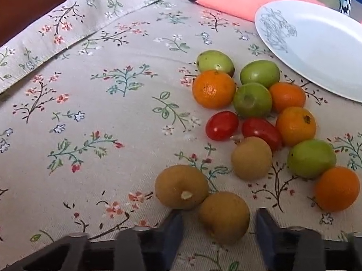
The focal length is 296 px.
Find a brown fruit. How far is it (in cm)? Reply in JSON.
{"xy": [223, 217], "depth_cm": 15.5}
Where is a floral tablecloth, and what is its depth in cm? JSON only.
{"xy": [63, 129], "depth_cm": 19.9}
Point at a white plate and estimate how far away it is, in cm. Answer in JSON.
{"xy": [332, 50], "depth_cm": 33.0}
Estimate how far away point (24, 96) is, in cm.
21.4
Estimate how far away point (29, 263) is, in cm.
7.0
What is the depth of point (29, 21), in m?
0.247
